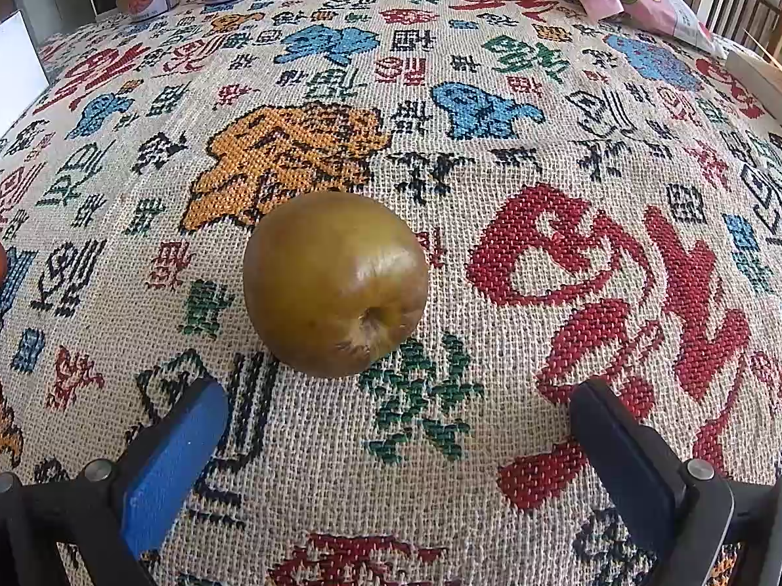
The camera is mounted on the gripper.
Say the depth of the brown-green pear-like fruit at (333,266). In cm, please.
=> Roughly 9 centimetres from the viewpoint.
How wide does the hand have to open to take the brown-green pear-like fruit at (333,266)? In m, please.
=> Somewhere near 0.05 metres.
